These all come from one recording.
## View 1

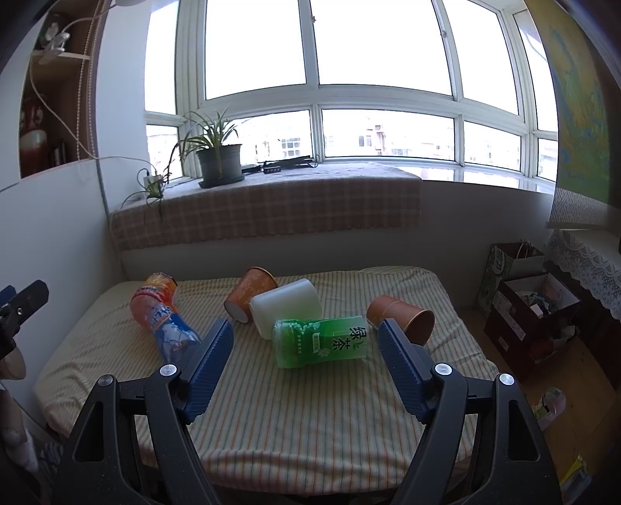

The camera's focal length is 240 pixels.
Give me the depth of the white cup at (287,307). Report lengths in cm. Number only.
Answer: 33.3
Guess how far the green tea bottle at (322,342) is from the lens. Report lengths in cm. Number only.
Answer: 27.5
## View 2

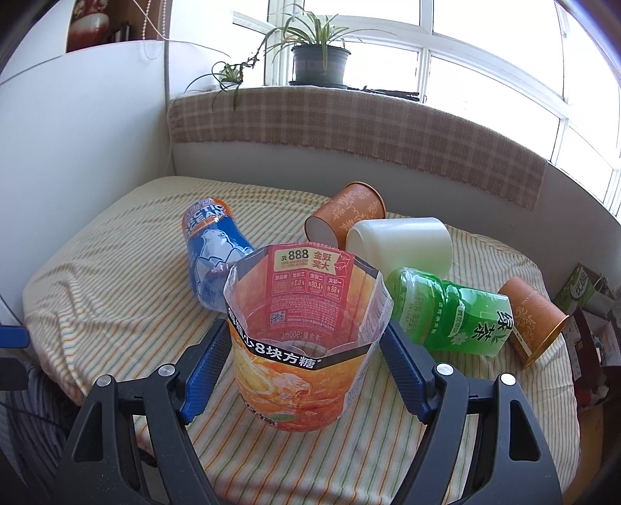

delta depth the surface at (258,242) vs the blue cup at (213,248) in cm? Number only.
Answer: 11.5
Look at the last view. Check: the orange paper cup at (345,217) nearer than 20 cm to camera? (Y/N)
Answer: N
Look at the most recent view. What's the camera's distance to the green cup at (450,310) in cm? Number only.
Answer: 14.7
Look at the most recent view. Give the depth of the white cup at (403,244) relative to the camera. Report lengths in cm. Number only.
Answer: 20.0
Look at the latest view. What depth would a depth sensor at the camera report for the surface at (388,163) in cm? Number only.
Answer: 42.5
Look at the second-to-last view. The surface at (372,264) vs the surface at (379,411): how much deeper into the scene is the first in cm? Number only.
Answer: 40.3
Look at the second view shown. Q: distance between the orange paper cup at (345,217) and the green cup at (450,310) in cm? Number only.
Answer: 14.7
